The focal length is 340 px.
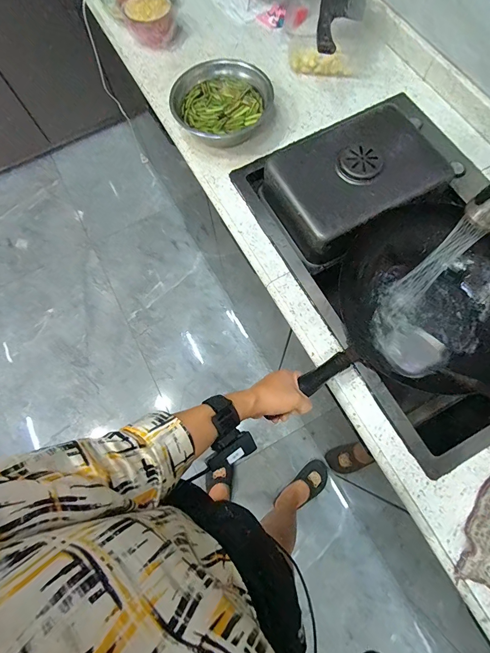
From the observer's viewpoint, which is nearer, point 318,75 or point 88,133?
point 318,75

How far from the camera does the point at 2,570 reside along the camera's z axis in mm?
194

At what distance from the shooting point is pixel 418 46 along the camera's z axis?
76.2cm

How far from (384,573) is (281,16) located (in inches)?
69.91

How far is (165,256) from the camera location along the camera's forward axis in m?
1.597

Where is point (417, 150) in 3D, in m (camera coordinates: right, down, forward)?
(0.322, -0.329, 0.626)

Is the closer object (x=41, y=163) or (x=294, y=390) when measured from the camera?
(x=294, y=390)

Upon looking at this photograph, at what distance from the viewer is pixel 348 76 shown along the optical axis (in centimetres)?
81.4

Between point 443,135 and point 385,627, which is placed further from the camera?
point 385,627

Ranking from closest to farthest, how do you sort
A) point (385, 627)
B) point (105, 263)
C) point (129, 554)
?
1. point (129, 554)
2. point (385, 627)
3. point (105, 263)

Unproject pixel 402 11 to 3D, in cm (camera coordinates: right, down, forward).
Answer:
(37.3, -74.8, 79.6)

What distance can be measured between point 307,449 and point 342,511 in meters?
0.244

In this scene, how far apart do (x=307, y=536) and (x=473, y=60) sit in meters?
1.456

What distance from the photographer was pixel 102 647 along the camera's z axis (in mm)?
184

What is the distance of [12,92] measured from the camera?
164.1 centimetres

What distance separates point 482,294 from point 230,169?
0.562m

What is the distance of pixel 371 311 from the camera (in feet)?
2.112

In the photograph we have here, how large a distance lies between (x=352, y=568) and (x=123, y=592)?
1.298 meters

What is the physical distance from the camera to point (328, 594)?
1.174 meters

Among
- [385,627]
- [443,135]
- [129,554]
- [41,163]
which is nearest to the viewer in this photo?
[129,554]

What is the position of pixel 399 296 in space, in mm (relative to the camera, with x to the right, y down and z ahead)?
(297, -58, 643)

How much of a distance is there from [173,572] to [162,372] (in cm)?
120.5

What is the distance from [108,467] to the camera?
341 millimetres
